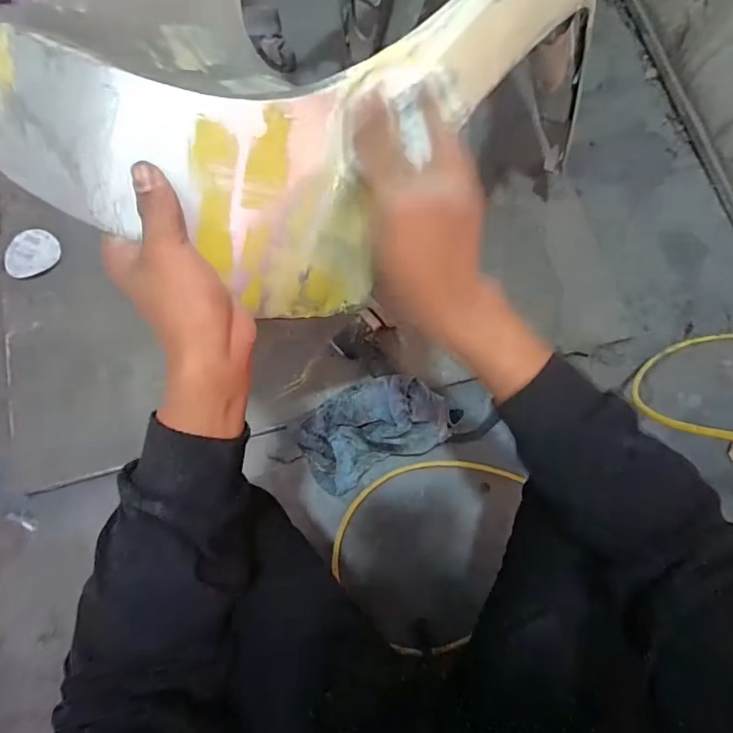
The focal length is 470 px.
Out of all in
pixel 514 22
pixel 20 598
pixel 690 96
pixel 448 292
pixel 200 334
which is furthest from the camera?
pixel 690 96

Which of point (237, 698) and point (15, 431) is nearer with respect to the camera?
point (237, 698)

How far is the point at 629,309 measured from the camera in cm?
78.1

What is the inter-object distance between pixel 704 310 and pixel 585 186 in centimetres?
29.0

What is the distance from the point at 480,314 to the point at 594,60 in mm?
947

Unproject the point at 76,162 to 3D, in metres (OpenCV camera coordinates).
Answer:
(-0.177, -0.125, 0.288)

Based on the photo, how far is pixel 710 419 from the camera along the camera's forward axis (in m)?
0.755

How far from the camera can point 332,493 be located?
70.7 cm

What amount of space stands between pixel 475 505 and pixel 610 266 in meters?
0.461

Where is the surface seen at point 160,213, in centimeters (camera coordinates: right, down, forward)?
(-12.2, -9.1, 28.0)

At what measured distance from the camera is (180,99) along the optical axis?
0.283 meters

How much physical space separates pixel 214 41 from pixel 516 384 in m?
0.485

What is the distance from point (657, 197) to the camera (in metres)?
0.857

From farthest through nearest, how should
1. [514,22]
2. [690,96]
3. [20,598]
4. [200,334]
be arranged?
1. [690,96]
2. [20,598]
3. [514,22]
4. [200,334]

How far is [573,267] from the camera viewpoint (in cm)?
77.6

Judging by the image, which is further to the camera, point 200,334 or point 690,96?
point 690,96

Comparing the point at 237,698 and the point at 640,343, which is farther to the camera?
the point at 640,343

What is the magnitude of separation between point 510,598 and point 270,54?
0.927 metres

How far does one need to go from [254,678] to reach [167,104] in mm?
398

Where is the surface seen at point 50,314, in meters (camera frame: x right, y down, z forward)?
(-0.525, -0.086, 0.784)

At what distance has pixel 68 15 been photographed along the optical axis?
1.318 feet

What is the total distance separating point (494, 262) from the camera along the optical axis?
784 mm

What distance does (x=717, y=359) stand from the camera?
77.4 centimetres
